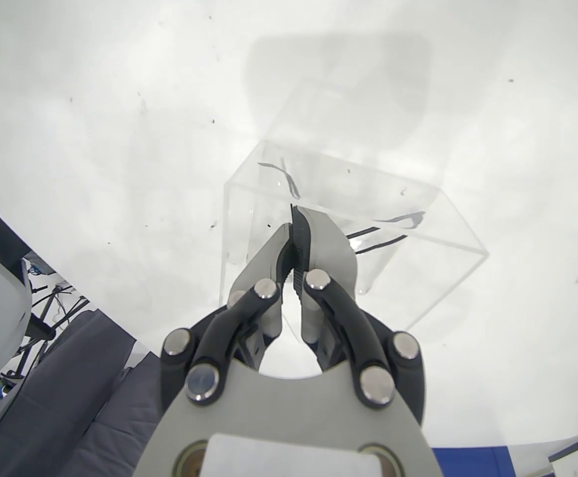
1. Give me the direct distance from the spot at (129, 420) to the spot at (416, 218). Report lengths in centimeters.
81.1 cm.
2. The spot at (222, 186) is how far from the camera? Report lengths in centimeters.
12.5 cm.
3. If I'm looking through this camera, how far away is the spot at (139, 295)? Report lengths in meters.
0.216 m.
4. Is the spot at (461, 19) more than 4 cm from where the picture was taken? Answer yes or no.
Yes.
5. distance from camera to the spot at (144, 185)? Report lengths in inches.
5.2 in.
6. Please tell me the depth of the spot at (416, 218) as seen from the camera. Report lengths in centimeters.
11.9 cm.
